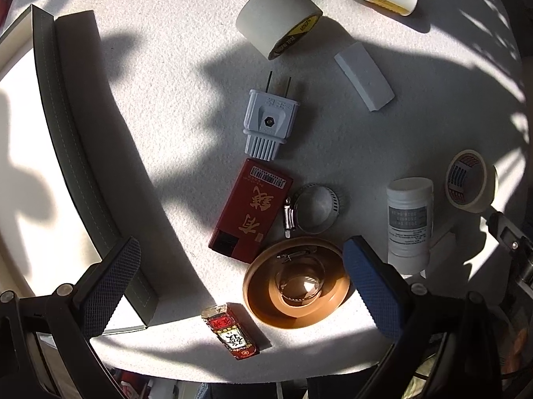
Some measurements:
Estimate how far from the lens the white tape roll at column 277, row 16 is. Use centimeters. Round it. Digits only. 12
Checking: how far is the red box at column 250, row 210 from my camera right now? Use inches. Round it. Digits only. 7
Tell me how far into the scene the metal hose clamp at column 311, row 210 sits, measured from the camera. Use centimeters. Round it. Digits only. 18
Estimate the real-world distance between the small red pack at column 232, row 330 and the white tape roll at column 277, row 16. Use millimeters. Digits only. 245
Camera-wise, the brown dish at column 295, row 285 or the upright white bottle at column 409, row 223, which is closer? upright white bottle
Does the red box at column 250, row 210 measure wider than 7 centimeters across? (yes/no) no
